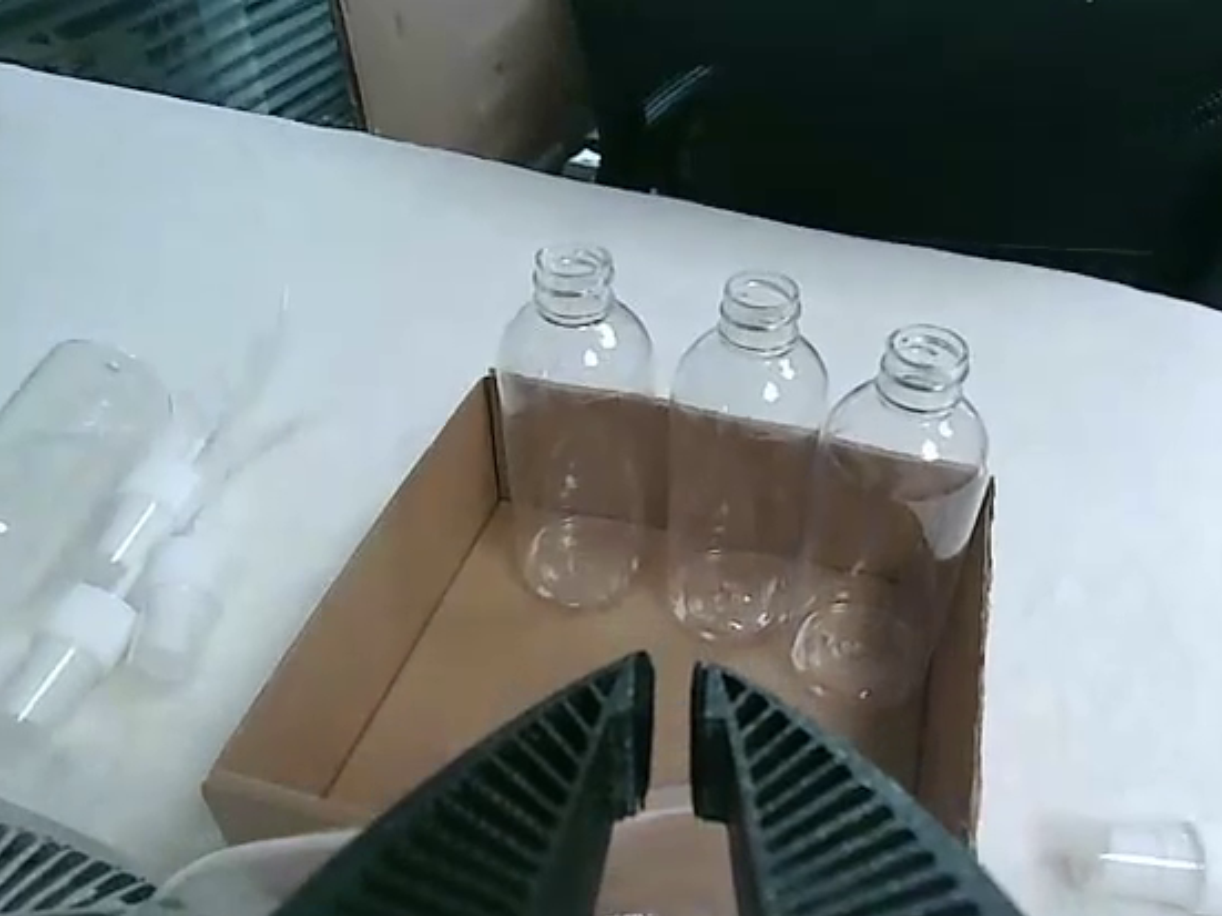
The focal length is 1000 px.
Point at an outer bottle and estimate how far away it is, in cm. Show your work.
Location: (899, 493)
Edge pixels: (815, 503), (971, 525)
Size in the image = √((971 − 815)² + (525 − 503)²) = 158 px
Real size ≈ 4.0 cm
Depth = focal length × real size ÷ size in the image = 1000 × 4.0 ÷ 158 = 25.3 cm
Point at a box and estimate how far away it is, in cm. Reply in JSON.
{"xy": [424, 648], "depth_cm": 29.9}
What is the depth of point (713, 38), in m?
0.589
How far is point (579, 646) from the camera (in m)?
0.303
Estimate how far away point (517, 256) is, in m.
0.458
